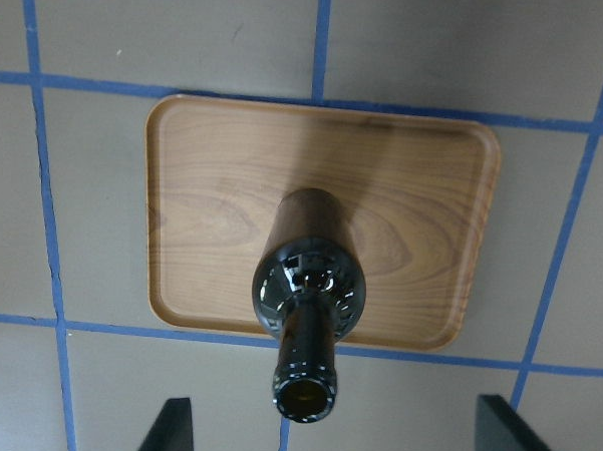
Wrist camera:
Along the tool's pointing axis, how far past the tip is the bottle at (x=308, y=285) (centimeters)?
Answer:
10.6 cm
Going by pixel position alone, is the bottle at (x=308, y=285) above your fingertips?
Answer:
yes
